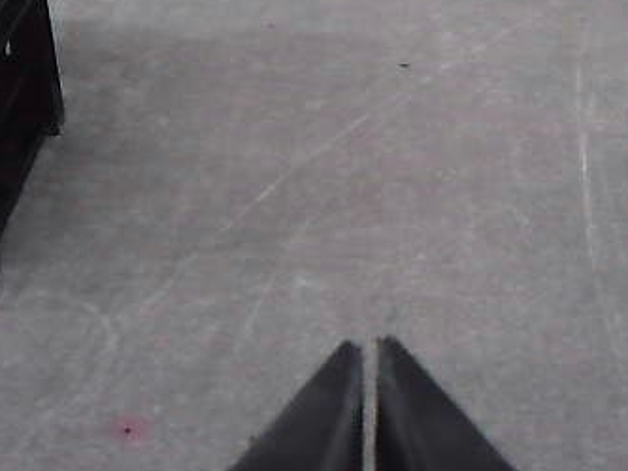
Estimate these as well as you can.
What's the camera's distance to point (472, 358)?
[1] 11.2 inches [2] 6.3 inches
1
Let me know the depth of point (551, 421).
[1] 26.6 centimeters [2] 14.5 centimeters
1
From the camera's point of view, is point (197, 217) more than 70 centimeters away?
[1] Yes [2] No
2
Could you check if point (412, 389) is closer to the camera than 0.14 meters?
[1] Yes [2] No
1
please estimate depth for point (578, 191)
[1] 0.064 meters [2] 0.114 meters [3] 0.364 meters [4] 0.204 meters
3
